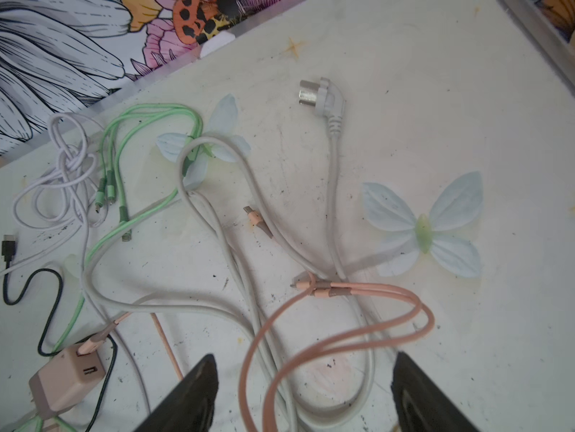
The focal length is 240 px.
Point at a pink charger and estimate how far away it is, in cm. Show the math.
Location: (65, 382)
Edges: (48, 361), (81, 399)
Apparent size = √((81 - 48)² + (399 - 361)²) = 50 px
Physical size ≈ 4.5 cm
Depth = focal length · physical size / apparent size = 240 · 4.5 / 50 = 21.6 cm
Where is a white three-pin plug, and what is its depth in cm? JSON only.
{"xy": [321, 97], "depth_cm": 22.7}
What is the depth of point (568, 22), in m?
0.27
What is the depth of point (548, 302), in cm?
18.6
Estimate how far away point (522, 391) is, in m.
0.18
